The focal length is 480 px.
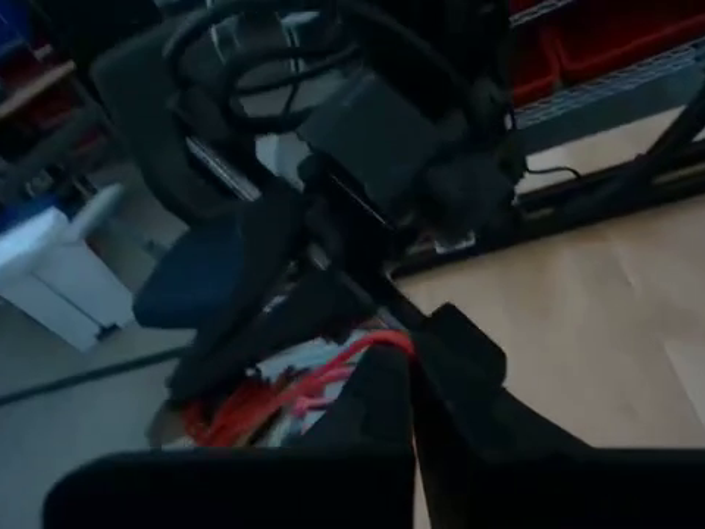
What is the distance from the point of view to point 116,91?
55.13 inches

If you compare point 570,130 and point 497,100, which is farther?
point 570,130

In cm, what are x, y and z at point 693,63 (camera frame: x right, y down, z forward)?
(123.0, -72.3, 163.9)

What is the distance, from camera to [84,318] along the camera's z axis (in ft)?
7.706

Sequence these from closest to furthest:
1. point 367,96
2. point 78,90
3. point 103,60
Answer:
point 367,96, point 103,60, point 78,90

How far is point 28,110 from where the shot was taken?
3.398 metres

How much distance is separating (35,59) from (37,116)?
2.627 feet

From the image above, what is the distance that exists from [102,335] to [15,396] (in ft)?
1.630

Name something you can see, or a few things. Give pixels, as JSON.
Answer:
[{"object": "short red stretch", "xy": [384, 337]}]

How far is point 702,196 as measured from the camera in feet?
1.649

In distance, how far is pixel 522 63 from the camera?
1.771 m

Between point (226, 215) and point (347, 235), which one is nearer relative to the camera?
point (347, 235)

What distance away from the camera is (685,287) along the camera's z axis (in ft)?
1.429

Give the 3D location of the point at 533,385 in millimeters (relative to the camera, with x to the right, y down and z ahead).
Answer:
(170, 113, 434)

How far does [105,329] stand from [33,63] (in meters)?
2.767

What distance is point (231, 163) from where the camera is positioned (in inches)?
8.56

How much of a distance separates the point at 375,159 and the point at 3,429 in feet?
8.931

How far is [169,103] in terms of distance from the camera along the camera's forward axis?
20.8 cm
